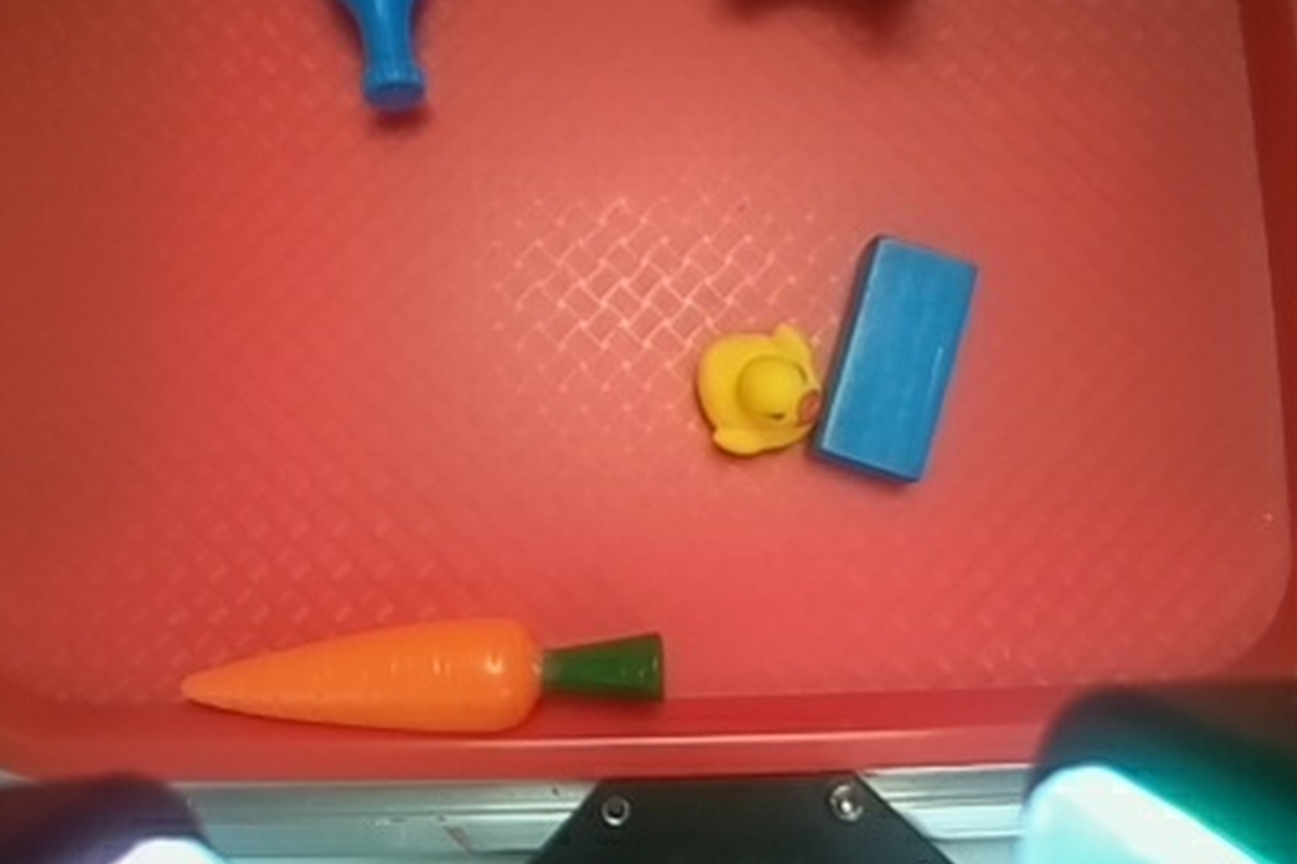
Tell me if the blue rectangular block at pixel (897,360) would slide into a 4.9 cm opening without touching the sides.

Yes

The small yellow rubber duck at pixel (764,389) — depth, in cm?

27.8 cm

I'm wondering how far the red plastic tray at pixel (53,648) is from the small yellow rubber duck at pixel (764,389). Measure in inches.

8.3 in

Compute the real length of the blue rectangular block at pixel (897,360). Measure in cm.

6.3 cm

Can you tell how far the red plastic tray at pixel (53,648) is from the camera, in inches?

11.5 in

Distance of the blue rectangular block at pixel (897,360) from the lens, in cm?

28.5 cm

